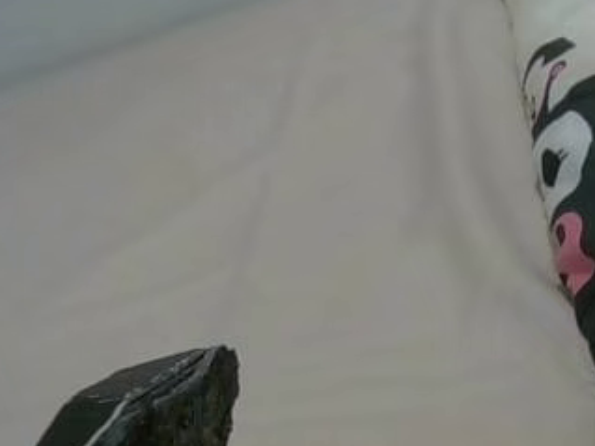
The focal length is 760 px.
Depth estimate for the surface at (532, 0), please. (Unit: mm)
452 mm.
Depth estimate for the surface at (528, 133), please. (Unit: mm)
410 mm.
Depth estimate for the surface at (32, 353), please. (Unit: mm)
433 mm.
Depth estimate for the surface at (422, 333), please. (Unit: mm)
318 mm.
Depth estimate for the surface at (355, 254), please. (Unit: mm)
387 mm.
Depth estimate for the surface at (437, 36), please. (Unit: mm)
570 mm.
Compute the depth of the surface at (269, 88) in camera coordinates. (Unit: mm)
626 mm.
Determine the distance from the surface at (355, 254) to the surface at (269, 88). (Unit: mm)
274 mm.
